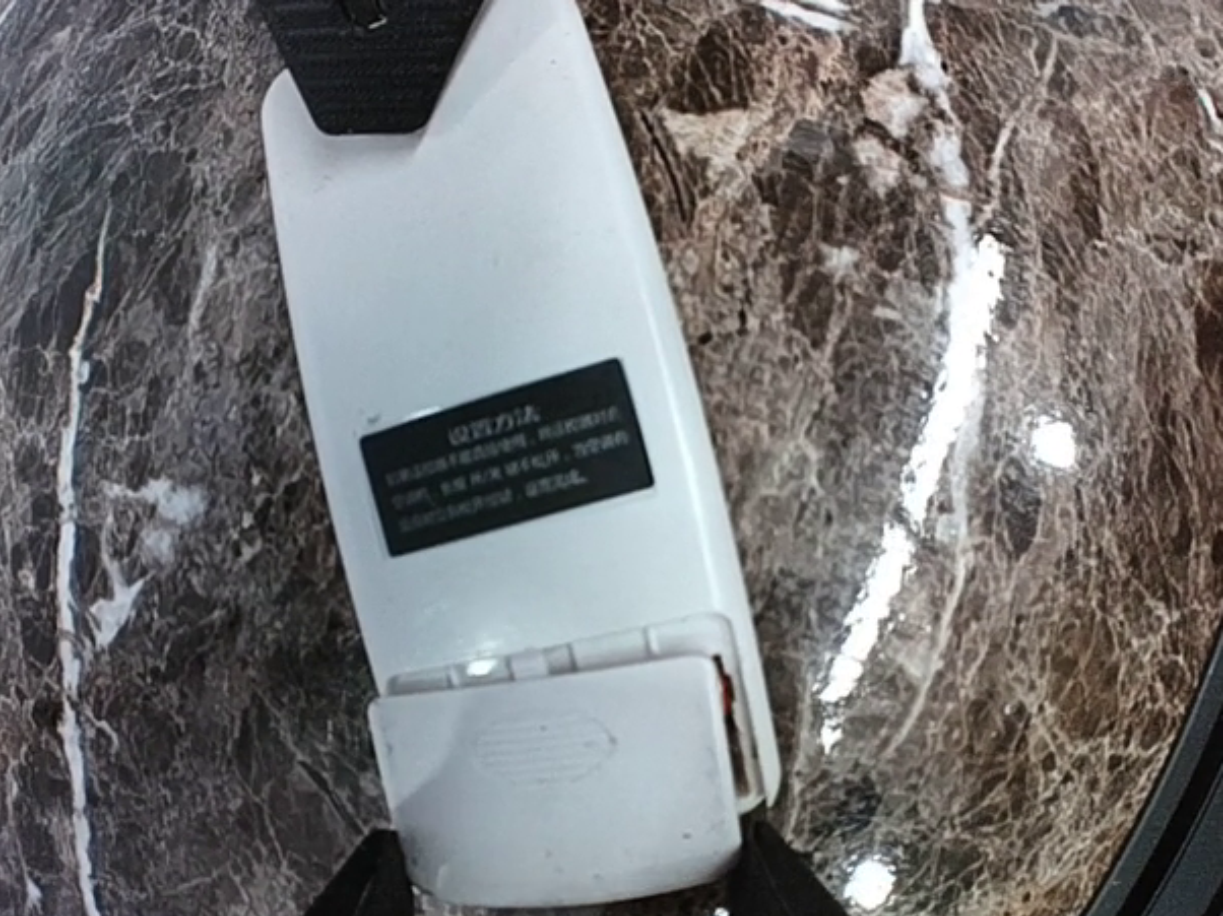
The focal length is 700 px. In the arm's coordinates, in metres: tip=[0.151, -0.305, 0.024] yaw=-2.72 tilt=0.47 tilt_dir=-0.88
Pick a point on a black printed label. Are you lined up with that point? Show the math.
Black printed label: at (543, 447)
Spot straight below the gripper: (572, 859)
Gap right in the image ≈ -0.002 m
Gap up in the image ≈ 0.059 m
Image right, in the arm's axes = (cos(yaw), sin(yaw)) = (cos(-2.72), sin(-2.72)) = (-0.912, -0.409)
Image up, in the arm's axes = (-sin(yaw), cos(yaw)) = (0.409, -0.912)
Move = gap right · image right + gap up · image up = -0.002 · (-0.912, -0.409) + 0.059 · (0.409, -0.912) = (0.026, -0.053) m
Target = tip + move = (0.151, -0.305) + (0.026, -0.053) = (0.177, -0.358) m
Length of the move = √(0.026² + (-0.053)²) = 0.059 m
Lined up (within 0.02 m)? 0.059 ≥ 0.02, so no
